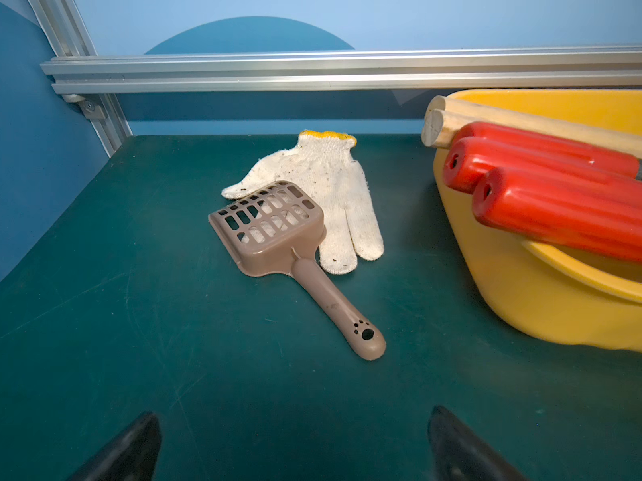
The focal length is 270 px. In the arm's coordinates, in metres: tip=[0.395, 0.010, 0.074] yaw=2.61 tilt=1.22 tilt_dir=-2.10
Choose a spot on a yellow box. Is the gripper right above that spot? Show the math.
Yellow box: pixel (571, 296)
Going straight down, the gripper lands at: (294, 454)
Offset right in the image ~ 0.138 m
Offset up in the image ~ 0.051 m
Image right, in the arm's axes = (cos(yaw), sin(yaw)) = (cos(2.61), sin(2.61)) = (-0.862, 0.507)
Image up, in the arm's axes = (-sin(yaw), cos(yaw)) = (-0.507, -0.862)
Move = offset right * image right + offset up * image up = 0.138 * (-0.862, 0.507) + 0.051 * (-0.507, -0.862) = (-0.145, 0.026) m
Goal = tip + move = (0.395, 0.010) + (-0.145, 0.026) = (0.250, 0.036) m
Length of the move = sqrt((-0.145)**2 + 0.026**2) = 0.147 m
Lined up (within 0.02 m)? 0.147 >= 0.02, so no
